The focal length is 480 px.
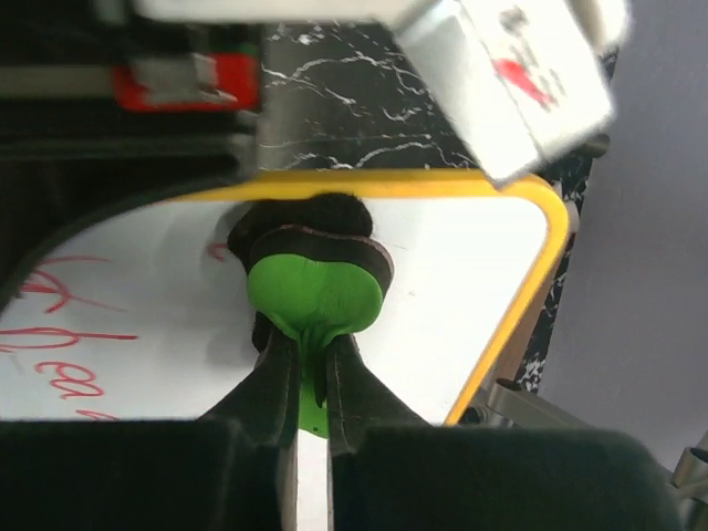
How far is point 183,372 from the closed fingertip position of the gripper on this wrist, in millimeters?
51

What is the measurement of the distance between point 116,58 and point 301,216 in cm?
6.8

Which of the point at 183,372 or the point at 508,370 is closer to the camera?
the point at 183,372

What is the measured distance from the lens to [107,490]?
30 millimetres

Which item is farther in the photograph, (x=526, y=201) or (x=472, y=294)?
(x=472, y=294)

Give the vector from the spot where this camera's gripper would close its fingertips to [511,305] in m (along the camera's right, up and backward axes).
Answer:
(0.071, 0.006, -0.016)

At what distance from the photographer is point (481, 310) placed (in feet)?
0.537

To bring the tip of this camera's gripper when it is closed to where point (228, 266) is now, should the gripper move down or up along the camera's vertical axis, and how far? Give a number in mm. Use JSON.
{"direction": "up", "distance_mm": 19}

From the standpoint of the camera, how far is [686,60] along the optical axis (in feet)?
1.707

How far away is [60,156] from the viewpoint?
0.071 m

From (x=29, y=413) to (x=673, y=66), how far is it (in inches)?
25.29

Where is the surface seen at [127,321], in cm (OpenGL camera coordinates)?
(-7.2, -1.8, -14.8)

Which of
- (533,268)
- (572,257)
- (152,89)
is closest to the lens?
(152,89)

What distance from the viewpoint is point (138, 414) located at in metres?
0.180

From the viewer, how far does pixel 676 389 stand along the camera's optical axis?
1.953 feet

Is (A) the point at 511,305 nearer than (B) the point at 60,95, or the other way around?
(B) the point at 60,95

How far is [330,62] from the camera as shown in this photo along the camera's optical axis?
34.4 centimetres

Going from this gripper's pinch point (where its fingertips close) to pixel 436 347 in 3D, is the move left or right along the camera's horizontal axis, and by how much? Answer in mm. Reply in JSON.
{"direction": "right", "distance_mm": 47}

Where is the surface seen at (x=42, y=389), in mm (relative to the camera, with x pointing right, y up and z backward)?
(-113, -45, -165)

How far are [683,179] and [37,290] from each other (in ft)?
2.030

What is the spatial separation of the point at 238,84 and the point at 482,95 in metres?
0.037

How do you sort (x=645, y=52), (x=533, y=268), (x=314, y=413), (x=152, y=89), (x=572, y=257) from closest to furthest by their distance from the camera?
1. (x=152, y=89)
2. (x=314, y=413)
3. (x=533, y=268)
4. (x=645, y=52)
5. (x=572, y=257)

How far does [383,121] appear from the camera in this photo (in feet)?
1.279

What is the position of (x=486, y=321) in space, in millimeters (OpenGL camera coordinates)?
(45, -19, -168)

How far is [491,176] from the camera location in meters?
0.084

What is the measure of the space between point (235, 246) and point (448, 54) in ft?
0.259

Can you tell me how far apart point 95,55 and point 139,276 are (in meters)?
0.087
